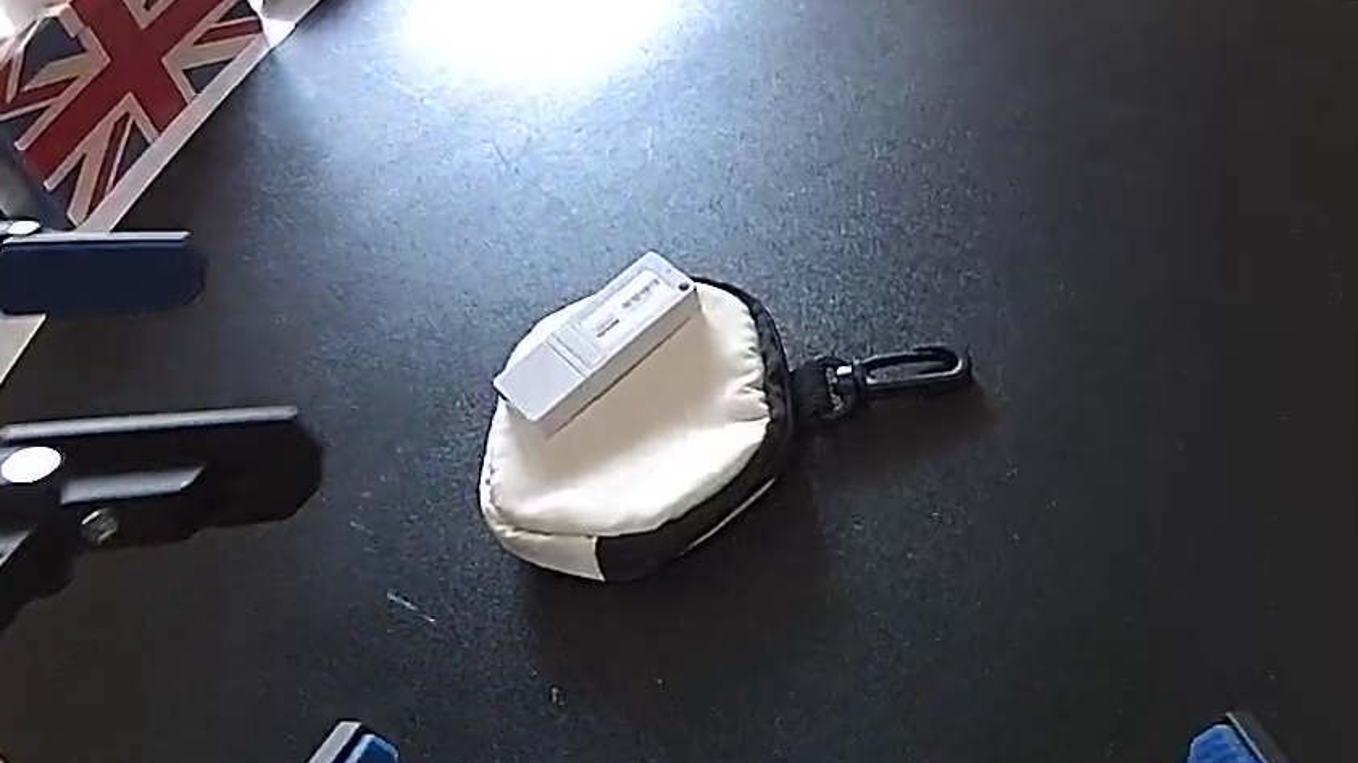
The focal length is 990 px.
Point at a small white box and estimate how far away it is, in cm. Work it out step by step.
Pixel: (595, 366)
Edges: (507, 409), (680, 269)
Size in the image = √((680 − 507)² + (409 − 269)²) = 223 px
Real size ≈ 5.8 cm
Depth = focal length × real size ÷ size in the image = 990 × 5.8 ÷ 223 = 25.7 cm
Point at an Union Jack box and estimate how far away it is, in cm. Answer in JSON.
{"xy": [116, 57], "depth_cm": 38.4}
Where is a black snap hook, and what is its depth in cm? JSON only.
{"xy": [895, 381], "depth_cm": 25.1}
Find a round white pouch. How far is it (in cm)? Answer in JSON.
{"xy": [626, 466], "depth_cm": 23.5}
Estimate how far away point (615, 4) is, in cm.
39.5
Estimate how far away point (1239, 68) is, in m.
0.309
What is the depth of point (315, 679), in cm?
23.6
